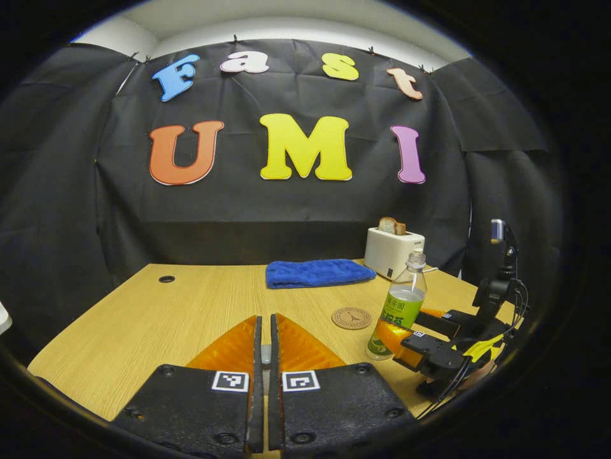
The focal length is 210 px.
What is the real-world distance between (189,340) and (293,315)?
0.23 metres

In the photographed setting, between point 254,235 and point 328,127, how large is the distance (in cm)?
54.8

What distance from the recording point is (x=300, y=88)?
672mm

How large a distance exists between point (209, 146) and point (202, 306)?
616 millimetres

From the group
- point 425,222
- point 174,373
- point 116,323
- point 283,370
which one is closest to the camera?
point 174,373

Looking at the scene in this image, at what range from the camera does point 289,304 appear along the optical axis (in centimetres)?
45.7

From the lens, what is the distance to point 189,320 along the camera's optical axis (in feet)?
1.09

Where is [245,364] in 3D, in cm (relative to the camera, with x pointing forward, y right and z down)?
(7.6, -2.5, 7.5)

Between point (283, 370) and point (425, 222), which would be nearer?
point (283, 370)

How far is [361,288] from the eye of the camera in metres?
0.56

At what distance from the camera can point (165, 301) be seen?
38.2cm

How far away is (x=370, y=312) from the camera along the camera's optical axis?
0.43m

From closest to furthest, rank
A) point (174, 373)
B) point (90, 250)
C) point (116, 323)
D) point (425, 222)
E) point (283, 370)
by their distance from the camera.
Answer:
1. point (174, 373)
2. point (283, 370)
3. point (116, 323)
4. point (90, 250)
5. point (425, 222)

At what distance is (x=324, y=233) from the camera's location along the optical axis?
2.405 ft

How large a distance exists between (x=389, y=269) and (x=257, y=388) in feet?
1.99

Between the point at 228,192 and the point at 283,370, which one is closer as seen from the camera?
the point at 283,370

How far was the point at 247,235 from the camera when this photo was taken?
0.68 m

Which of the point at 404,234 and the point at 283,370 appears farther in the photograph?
the point at 404,234

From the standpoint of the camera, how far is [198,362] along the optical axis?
0.07 metres

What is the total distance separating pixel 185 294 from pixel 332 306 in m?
0.38

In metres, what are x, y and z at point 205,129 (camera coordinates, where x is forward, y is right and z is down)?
(0.619, -0.355, -0.443)

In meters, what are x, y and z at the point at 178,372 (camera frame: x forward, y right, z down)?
(0.052, -0.049, 0.070)

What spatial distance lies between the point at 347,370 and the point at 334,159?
0.75 m
